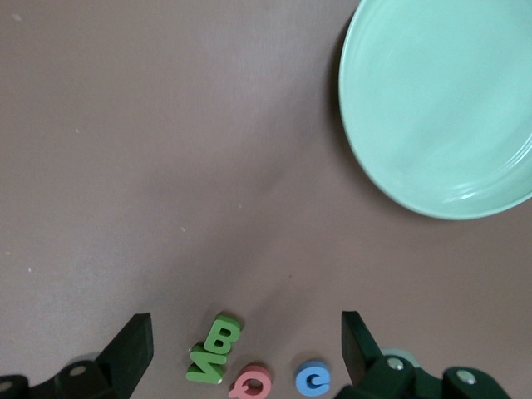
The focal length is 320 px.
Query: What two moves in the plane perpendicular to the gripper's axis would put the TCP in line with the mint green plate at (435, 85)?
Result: It's 0.140 m right and 0.138 m up in the gripper's frame.
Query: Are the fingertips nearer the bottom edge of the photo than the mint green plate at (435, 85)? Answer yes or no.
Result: Yes.
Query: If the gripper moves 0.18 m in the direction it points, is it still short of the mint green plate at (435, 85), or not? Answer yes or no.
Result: no
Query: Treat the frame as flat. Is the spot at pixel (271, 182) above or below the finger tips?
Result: The spot at pixel (271, 182) appears above the finger tips in the frame.
